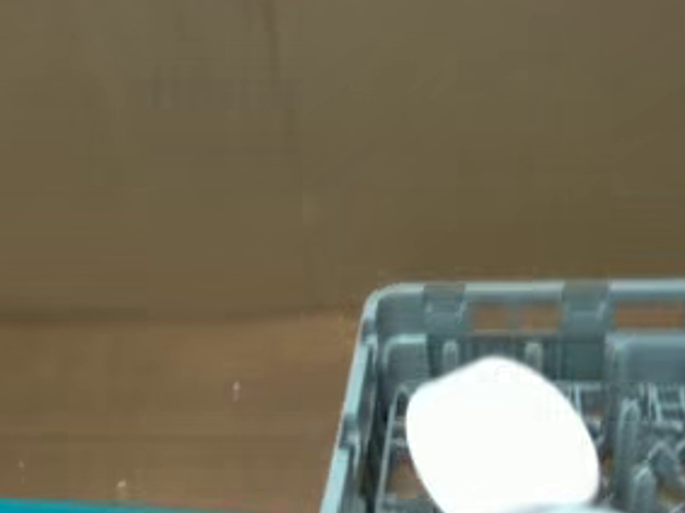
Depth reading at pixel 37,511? 537 mm
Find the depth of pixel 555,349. 564 mm
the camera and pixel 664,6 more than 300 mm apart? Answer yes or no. Yes
